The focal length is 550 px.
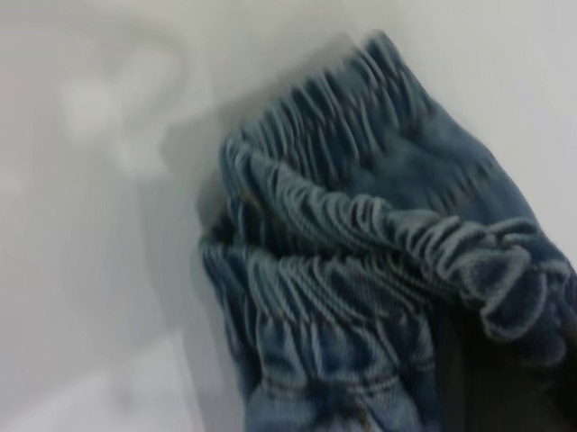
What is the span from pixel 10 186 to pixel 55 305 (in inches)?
1.70

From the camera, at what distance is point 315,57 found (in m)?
0.240

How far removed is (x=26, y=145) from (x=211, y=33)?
0.261 ft

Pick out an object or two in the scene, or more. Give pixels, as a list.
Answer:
- gathered elastic waistband (361, 261)

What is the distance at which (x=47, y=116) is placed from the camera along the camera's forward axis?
0.612ft

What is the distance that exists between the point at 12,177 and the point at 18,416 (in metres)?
0.081

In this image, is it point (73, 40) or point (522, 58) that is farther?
point (522, 58)

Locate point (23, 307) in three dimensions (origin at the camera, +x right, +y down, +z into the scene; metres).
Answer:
(-0.091, 0.029, 0.187)

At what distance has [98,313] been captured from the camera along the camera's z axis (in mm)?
202

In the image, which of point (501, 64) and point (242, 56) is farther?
point (501, 64)

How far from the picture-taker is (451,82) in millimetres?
285

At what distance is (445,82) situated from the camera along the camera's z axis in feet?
0.929

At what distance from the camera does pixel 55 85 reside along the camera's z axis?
0.187 m

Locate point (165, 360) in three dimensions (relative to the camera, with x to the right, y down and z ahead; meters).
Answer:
(-0.051, 0.055, 0.219)

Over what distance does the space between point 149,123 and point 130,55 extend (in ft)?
0.080

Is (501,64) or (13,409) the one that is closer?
(13,409)

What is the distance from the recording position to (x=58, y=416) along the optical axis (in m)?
0.198

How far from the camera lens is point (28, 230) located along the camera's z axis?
0.186m
